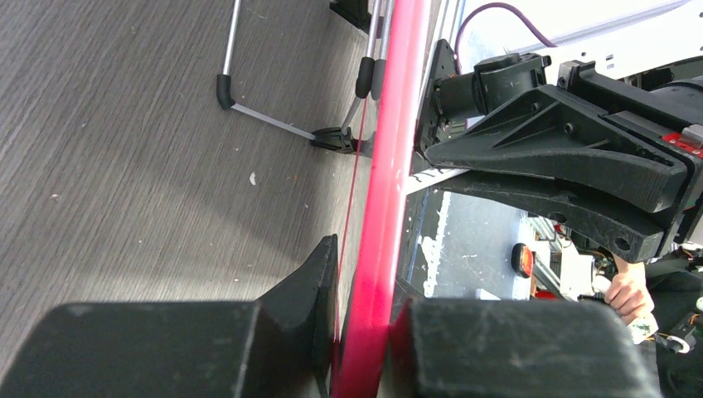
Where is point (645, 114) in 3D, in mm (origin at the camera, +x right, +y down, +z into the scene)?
(146, -43, 175)

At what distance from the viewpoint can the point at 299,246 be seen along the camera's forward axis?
0.333 meters

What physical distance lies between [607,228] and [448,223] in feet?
1.217

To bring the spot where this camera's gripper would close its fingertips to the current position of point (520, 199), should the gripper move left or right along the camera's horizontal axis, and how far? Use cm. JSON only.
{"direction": "right", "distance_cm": 10.1}

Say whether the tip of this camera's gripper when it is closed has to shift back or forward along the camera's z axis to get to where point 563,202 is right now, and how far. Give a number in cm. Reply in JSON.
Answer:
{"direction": "forward", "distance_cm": 4.4}

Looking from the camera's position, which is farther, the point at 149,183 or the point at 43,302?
the point at 149,183

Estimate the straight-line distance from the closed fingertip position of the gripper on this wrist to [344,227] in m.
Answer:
0.223

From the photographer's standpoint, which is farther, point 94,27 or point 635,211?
point 94,27

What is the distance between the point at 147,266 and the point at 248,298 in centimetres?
8.3

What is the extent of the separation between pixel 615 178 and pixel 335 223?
0.249 m

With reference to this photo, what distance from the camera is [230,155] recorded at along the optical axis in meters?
0.283

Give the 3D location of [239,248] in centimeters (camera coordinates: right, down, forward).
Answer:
(-8.9, 3.8, 28.7)

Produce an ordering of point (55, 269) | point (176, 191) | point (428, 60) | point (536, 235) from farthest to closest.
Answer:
1. point (536, 235)
2. point (428, 60)
3. point (176, 191)
4. point (55, 269)

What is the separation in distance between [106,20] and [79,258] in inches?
5.80

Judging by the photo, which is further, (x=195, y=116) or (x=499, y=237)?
(x=499, y=237)

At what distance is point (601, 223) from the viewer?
18.4cm

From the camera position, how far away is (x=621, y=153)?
0.533 feet

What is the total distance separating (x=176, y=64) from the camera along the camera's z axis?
0.253 meters

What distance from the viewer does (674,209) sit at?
6.36 inches

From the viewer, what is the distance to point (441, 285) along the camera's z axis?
53.0cm

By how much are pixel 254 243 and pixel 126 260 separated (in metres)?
0.095

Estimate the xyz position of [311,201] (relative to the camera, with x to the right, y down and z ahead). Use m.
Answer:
(-0.038, 0.000, 0.345)

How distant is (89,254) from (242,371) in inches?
9.05

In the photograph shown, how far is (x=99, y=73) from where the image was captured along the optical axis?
218 mm

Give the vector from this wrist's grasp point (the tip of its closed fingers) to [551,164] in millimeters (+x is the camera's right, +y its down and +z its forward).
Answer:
(106, -37, 35)

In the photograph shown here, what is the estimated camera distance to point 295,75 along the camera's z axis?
13.21 inches

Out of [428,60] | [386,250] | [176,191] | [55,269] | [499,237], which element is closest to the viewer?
[386,250]
